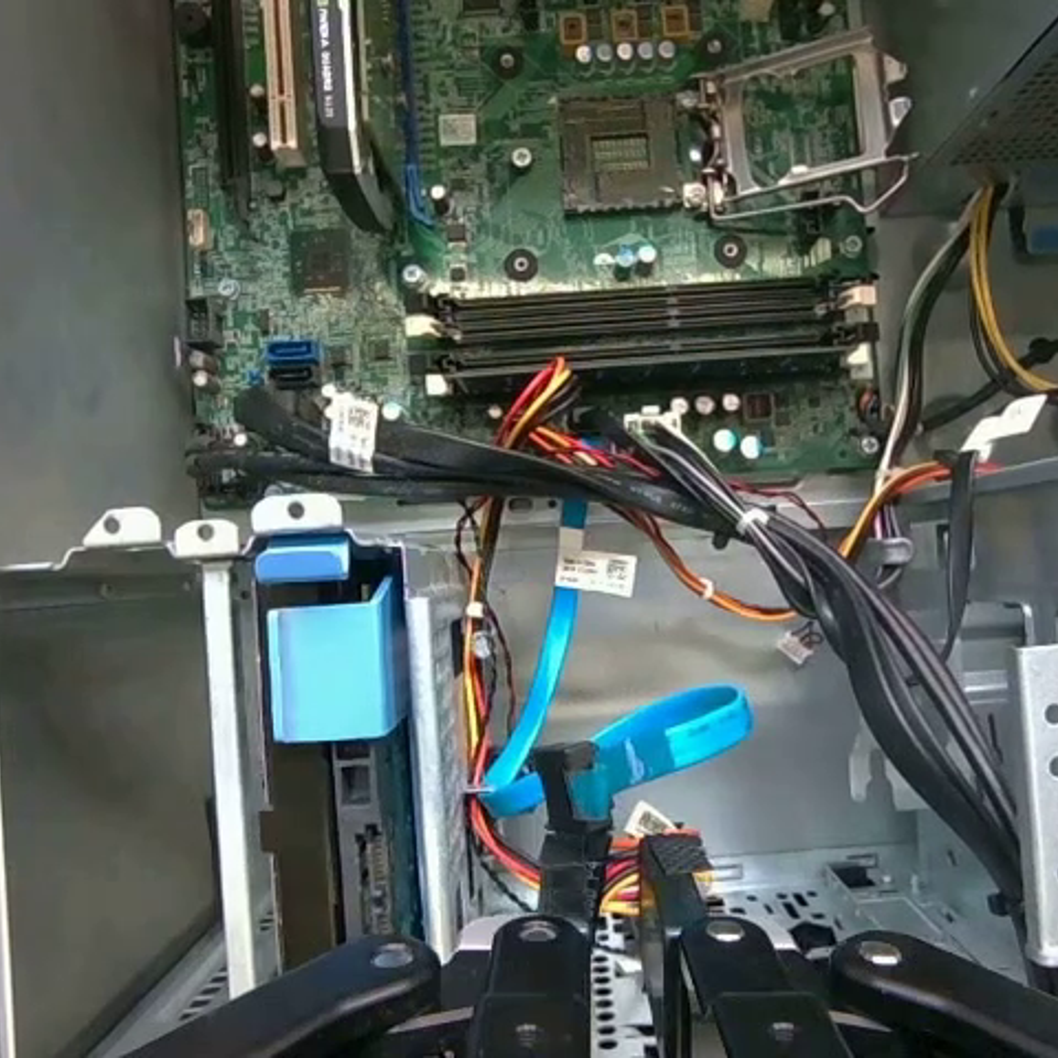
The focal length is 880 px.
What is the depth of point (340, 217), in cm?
31.3
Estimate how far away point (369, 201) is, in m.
0.26
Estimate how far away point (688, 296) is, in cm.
30.3
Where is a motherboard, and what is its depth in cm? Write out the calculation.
Location: (448, 197)
Edge pixels: (188, 240), (867, 240)
Span in the image = 867 − 188 = 679 px
True span ≈ 24.1 cm
Distance = focal length × true span ÷ span in the image = 880 × 24.1 ÷ 679 = 31.2 cm
